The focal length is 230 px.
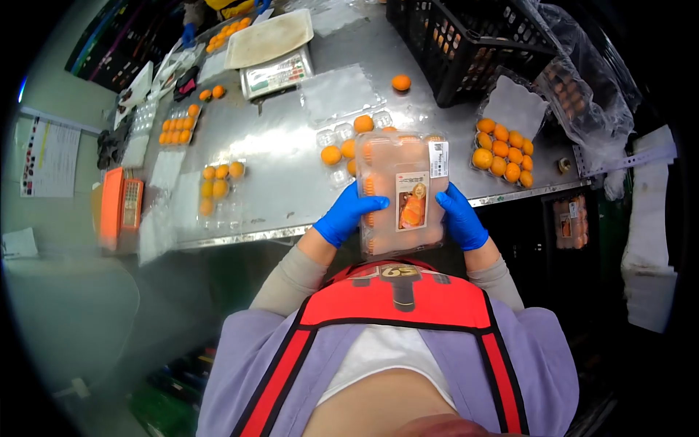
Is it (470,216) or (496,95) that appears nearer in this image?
(470,216)

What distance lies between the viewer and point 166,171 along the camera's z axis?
2.081 feet

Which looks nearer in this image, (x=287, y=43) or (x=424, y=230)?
(x=424, y=230)

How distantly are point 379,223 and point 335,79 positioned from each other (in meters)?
0.460

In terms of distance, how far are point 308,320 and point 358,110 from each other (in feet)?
1.722

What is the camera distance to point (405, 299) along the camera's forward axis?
233 millimetres

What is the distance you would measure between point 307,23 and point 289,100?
270 mm

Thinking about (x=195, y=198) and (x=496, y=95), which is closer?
(x=496, y=95)

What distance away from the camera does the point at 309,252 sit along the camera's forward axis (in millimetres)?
360

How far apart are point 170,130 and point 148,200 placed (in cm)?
28.9

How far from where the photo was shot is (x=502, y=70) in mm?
357

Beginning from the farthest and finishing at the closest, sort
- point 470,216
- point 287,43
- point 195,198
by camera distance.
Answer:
point 195,198 > point 287,43 > point 470,216

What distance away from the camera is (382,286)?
259 millimetres

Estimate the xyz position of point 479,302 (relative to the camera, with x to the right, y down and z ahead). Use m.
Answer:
(0.167, 0.105, 0.218)

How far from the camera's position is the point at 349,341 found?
19.6 cm

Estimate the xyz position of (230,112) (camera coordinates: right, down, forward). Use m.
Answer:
(-0.369, -0.342, 0.629)

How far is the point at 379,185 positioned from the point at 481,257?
223 mm

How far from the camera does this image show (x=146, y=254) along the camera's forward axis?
609 millimetres

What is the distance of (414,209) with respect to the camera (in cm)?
35.8

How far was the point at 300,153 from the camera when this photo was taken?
58.4cm

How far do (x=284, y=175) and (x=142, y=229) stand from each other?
2.239ft

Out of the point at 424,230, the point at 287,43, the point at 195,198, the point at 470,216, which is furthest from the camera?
the point at 195,198

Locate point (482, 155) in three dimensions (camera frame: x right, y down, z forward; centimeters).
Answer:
(36.0, -15.0, 47.1)
